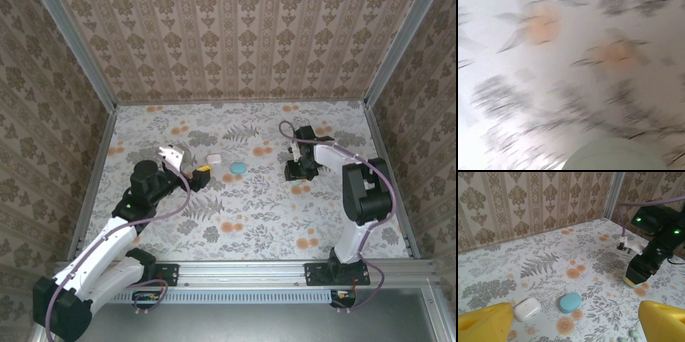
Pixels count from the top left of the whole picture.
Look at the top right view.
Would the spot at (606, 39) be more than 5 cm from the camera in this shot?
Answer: Yes.
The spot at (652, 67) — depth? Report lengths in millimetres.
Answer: 92 mm.
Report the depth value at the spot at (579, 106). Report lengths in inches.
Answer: 4.0 in.
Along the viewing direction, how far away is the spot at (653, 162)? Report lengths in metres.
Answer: 0.078 m.
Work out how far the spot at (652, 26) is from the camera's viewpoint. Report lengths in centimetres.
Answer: 8.9 cm.
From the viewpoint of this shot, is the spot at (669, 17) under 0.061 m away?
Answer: No.
